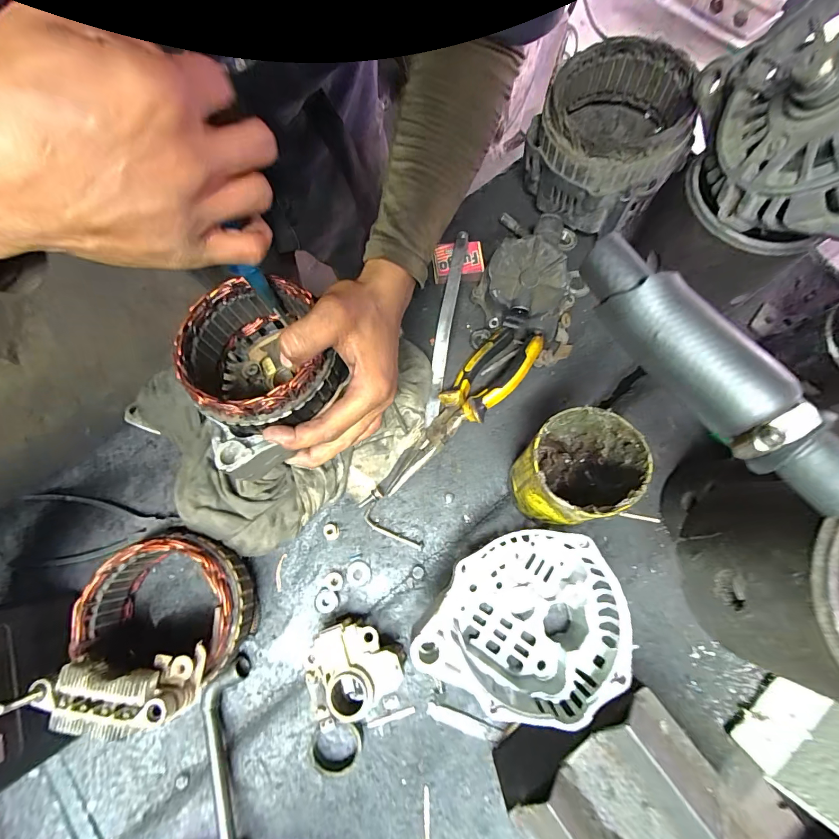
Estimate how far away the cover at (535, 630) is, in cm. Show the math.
Opposite edges: (410, 641), (633, 641)
Physical span ≈ 17.1 cm
Span in pixels = 633 − 410 = 223 px
Focal length ≈ 400 px
Depth = focal length × physical span ÷ span in pixels = 400 × 17.1 ÷ 223 = 30.7 cm
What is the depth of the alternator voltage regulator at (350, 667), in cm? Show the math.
Opposite edges: (348, 617), (348, 724)
Physical span ≈ 8.4 cm
Span in pixels = 724 − 617 = 107 px
Depth = focal length × physical span ÷ span in pixels = 400 × 8.4 ÷ 107 = 31.4 cm
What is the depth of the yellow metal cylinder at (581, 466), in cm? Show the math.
Opposite edges: (510, 468), (654, 468)
Physical span ≈ 11.4 cm
Span in pixels = 654 − 510 = 144 px
Depth = focal length × physical span ÷ span in pixels = 400 × 11.4 ÷ 144 = 31.7 cm
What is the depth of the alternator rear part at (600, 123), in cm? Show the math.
Opposite edges: (597, 42), (597, 233)
Physical span ≈ 18.8 cm
Span in pixels = 233 − 42 = 191 px
Depth = focal length × physical span ÷ span in pixels = 400 × 18.8 ÷ 191 = 39.4 cm
